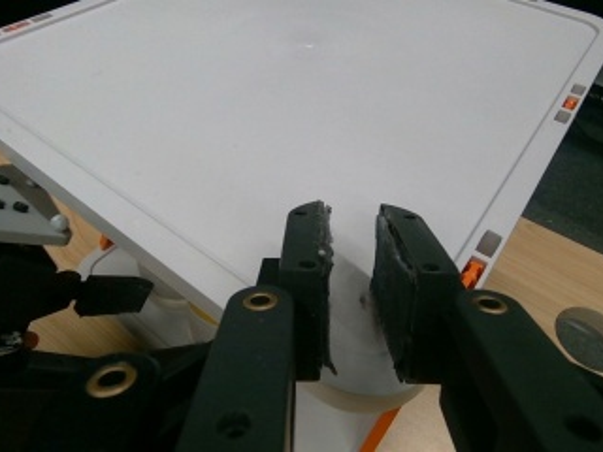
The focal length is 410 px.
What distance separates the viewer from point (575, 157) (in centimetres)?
138.3

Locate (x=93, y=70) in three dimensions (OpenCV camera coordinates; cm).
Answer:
(-9.0, -6.7, 18.0)

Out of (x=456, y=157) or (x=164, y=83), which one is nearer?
(x=456, y=157)

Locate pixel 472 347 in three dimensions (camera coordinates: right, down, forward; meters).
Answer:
(0.026, 0.018, 0.060)

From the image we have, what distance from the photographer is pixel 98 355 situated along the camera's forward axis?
27.3cm

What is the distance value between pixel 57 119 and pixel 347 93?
114mm

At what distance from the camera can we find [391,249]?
84 millimetres

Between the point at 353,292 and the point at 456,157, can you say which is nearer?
the point at 353,292

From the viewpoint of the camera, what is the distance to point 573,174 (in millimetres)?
1326

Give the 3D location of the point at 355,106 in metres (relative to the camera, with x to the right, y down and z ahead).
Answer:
(0.022, -0.049, 0.167)

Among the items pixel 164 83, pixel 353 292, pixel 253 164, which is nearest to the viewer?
pixel 353 292

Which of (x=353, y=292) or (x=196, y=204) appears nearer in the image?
(x=353, y=292)

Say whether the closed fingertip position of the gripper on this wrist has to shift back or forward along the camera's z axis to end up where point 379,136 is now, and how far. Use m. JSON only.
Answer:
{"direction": "forward", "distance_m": 0.043}

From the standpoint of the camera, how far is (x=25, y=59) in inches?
7.31

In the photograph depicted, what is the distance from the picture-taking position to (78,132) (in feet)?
0.500

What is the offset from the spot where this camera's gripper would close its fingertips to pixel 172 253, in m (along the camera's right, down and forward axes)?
(-0.049, 0.001, 0.002)

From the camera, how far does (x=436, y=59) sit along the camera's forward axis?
0.636 feet

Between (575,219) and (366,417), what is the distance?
1.248 m

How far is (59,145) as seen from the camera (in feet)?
0.482

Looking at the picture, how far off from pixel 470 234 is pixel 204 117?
0.348ft

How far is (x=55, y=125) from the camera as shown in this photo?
155 millimetres

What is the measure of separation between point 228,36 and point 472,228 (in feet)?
0.500

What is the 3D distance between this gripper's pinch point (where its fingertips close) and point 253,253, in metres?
0.028

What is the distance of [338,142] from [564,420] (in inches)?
4.73

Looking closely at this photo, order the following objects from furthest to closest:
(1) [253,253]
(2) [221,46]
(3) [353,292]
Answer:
1. (2) [221,46]
2. (1) [253,253]
3. (3) [353,292]

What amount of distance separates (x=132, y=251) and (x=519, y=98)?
0.164 meters

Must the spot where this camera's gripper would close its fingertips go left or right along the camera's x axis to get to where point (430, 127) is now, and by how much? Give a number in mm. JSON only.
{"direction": "right", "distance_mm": 37}
